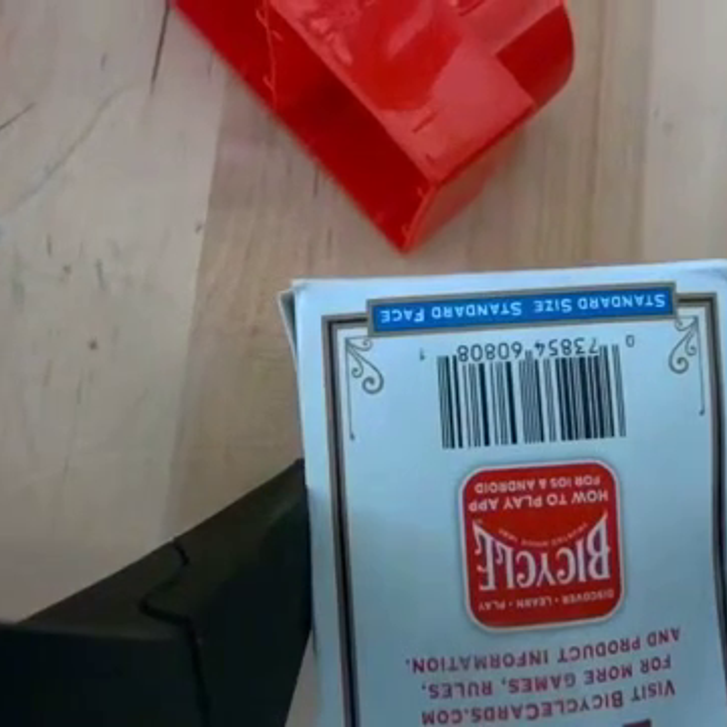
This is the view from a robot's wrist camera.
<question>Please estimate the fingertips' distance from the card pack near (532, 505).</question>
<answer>2.5cm</answer>
